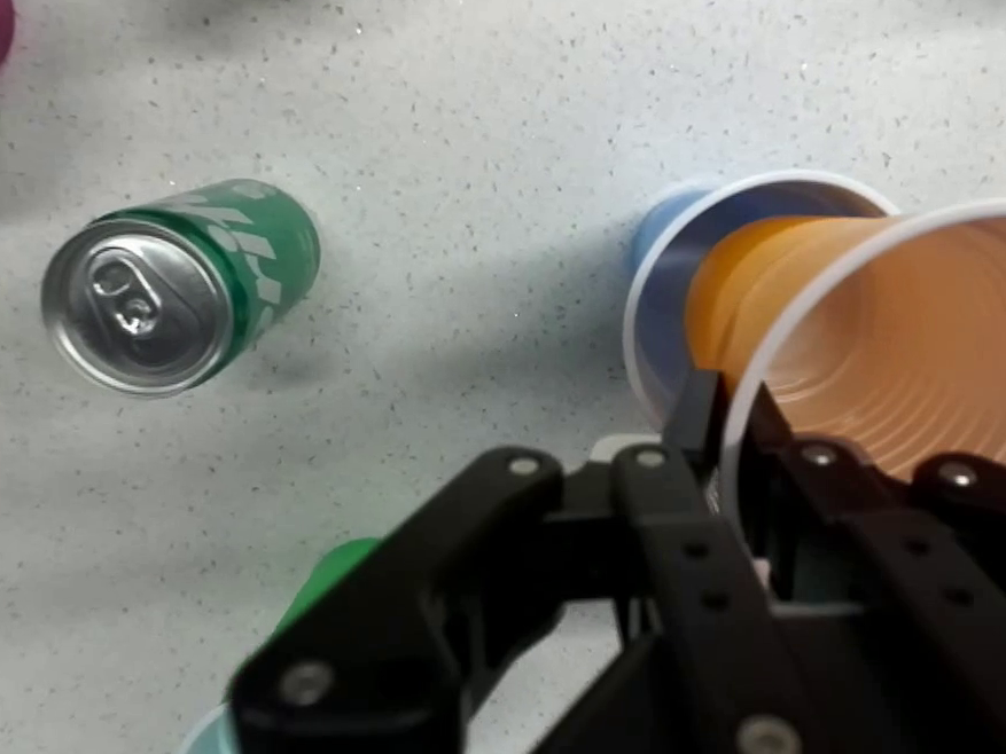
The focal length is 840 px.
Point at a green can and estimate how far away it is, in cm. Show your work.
Position in the image: (187, 271)
Endpoints: (129, 209), (238, 354)
Size in the image = √((238 - 129)² + (354 - 209)²) = 181 px
Actual size ≈ 5.1 cm
Depth = focal length × actual size / size in the image = 840 × 5.1 / 181 = 23.7 cm
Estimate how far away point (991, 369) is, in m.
0.20
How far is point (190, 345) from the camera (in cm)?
24.9
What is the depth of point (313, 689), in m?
0.08
